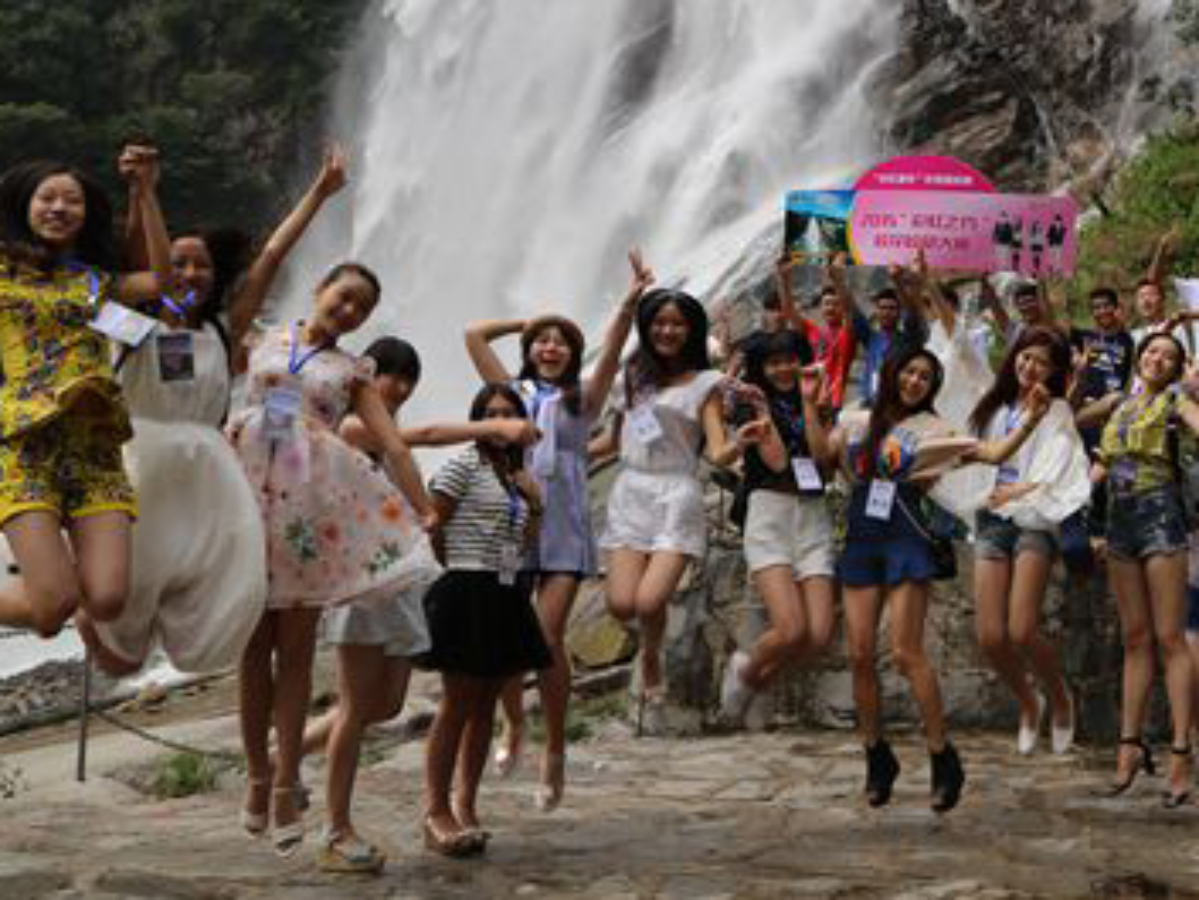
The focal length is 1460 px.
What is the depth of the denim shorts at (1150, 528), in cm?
549.2
